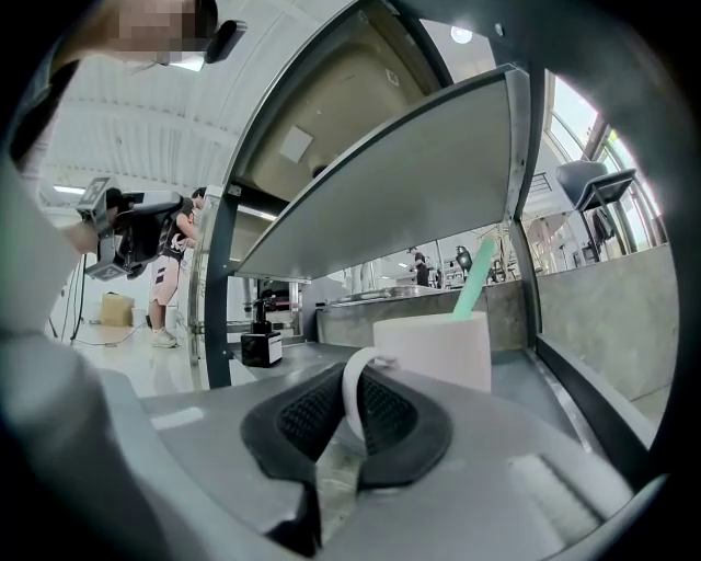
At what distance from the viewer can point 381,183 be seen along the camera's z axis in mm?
164

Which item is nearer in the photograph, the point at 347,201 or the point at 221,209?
the point at 347,201

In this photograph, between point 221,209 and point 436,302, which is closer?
point 436,302

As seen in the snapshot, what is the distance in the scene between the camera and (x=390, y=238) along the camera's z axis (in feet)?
1.021

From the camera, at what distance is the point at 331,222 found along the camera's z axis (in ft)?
0.790

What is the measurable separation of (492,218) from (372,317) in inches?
14.29

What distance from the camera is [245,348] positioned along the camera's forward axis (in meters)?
0.286

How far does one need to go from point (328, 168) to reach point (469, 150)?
13.8 centimetres

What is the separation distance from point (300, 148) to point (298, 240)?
22.8 cm

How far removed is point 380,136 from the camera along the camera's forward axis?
10.8cm

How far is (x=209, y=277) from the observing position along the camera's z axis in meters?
0.384

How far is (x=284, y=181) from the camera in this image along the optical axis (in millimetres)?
414

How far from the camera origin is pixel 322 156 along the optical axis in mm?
323

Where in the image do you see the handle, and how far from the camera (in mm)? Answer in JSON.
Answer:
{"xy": [349, 388], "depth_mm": 89}

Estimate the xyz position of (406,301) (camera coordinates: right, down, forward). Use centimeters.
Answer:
(13.9, 5.7, 38.9)

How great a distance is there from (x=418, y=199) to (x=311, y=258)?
0.272 m

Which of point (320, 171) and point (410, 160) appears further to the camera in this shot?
point (320, 171)

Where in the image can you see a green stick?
(473, 279)

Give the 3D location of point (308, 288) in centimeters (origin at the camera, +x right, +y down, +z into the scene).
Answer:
(-16.7, 4.0, 64.1)
